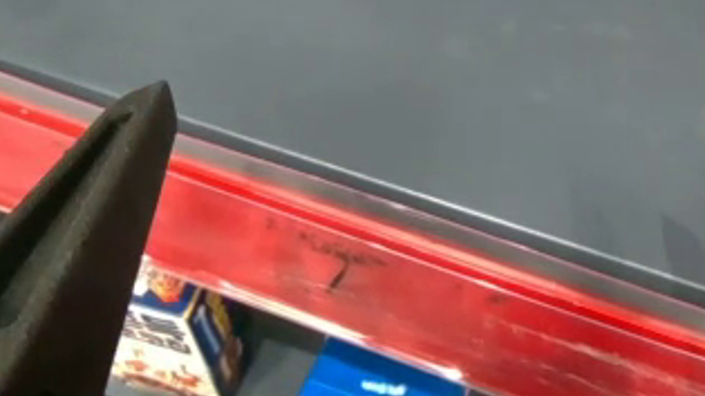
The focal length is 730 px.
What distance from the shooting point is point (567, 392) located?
0.19m

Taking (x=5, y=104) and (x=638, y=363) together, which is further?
(x=5, y=104)

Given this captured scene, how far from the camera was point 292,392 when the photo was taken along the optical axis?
1.834ft

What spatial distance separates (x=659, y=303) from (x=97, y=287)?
0.13 m

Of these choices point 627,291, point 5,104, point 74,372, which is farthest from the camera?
point 5,104

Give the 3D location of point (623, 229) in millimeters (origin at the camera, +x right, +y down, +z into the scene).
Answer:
(69, 8, 184)

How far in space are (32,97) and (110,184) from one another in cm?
14.7

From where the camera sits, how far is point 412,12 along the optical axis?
9.19 inches

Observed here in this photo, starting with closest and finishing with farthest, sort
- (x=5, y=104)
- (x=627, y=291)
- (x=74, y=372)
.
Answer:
1. (x=74, y=372)
2. (x=627, y=291)
3. (x=5, y=104)

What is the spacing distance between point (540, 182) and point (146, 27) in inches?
5.27

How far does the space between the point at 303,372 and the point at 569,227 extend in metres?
0.41

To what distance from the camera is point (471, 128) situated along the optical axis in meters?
0.20

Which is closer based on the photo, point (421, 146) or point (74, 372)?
point (74, 372)

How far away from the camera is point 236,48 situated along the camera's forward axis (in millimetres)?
229

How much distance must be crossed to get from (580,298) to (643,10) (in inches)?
4.14

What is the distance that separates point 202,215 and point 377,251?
53 millimetres

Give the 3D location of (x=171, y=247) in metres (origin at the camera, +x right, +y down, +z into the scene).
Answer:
(-0.053, 0.014, 0.225)

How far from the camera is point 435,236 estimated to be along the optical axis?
0.19 m

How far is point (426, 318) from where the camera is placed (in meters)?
0.20

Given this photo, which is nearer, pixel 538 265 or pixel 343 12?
pixel 538 265

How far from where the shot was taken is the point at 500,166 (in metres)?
0.20

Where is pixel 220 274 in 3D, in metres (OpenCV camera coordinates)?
(-0.038, 0.022, 0.222)

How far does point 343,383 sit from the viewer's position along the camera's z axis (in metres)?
0.45
